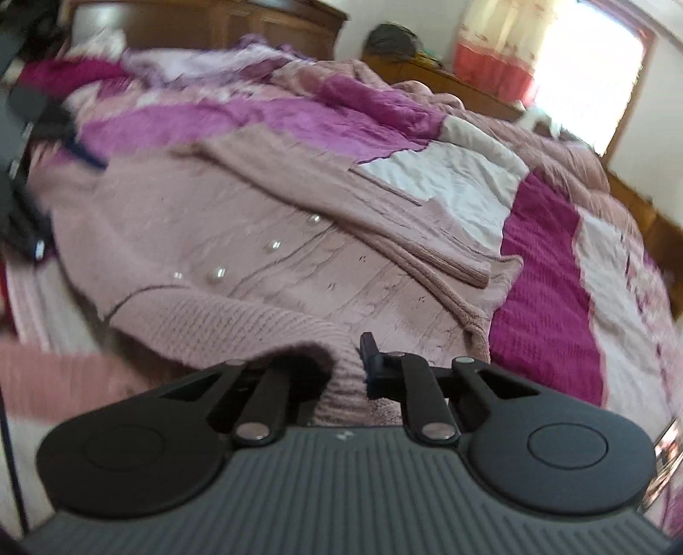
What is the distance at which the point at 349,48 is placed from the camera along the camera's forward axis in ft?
7.238

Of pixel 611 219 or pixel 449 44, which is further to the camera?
pixel 449 44

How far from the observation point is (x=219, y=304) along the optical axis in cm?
11.9

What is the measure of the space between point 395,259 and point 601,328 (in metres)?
0.370

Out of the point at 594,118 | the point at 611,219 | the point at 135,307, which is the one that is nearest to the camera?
the point at 135,307

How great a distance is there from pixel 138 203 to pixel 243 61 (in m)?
0.884

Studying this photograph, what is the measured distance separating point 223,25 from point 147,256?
1.462m

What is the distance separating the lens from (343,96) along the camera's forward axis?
0.867 metres

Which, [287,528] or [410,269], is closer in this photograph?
[287,528]

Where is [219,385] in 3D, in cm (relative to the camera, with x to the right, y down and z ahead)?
(-3.3, 3.1, 7.2)

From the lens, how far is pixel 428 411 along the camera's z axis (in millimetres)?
63

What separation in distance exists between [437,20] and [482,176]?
8.558ft

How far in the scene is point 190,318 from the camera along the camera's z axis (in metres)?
0.117

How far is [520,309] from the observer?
1.111ft

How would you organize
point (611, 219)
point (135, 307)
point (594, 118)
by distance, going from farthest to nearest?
point (594, 118) → point (611, 219) → point (135, 307)

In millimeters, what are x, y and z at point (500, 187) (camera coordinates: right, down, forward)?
(372, -185, 691)

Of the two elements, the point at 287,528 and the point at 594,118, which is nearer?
the point at 287,528

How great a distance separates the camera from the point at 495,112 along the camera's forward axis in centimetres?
206.6

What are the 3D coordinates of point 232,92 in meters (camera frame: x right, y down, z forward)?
(-0.322, -0.481, 0.760)

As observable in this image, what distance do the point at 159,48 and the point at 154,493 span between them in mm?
1446

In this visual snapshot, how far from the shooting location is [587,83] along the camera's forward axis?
6.087 ft

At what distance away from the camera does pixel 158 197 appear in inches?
11.49

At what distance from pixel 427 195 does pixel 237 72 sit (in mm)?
803
